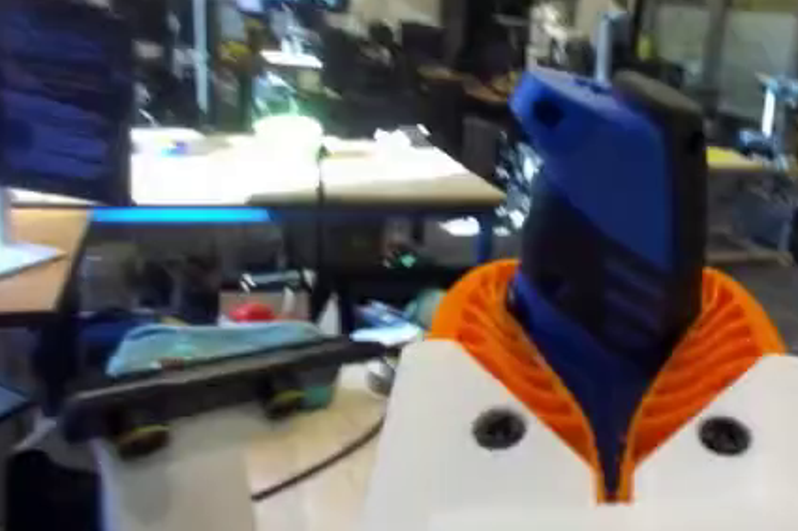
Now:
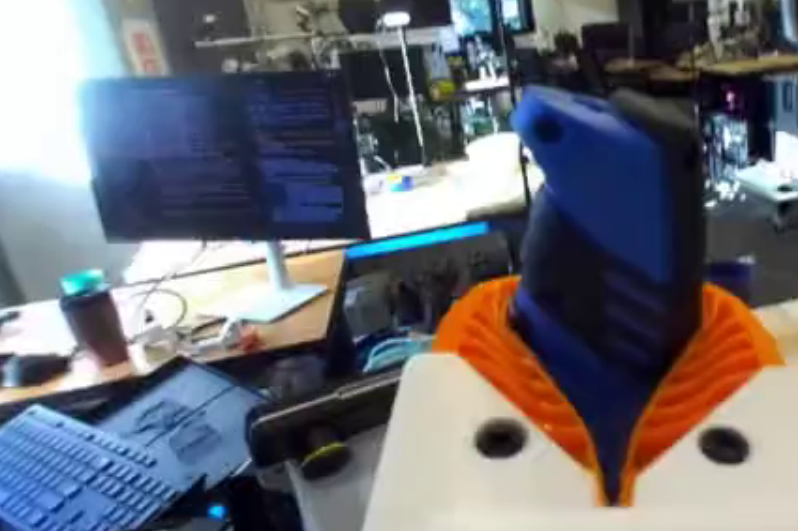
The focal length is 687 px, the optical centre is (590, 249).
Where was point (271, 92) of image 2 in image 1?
[34, 18]
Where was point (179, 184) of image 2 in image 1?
out of view
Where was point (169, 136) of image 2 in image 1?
out of view
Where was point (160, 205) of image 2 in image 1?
out of view
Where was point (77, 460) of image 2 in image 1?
out of view
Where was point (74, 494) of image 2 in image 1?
out of view
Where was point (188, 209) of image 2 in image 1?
out of view
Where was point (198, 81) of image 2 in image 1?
out of view
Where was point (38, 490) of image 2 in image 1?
out of view
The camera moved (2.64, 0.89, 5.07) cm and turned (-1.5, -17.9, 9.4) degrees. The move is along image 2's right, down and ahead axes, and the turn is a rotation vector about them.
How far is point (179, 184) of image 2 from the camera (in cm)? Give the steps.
Same point in image 1: out of view, so can't triangulate
Depth ≈ 129.9 cm
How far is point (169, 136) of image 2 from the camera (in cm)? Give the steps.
Same point in image 1: out of view, so can't triangulate
Depth ≈ 127.1 cm
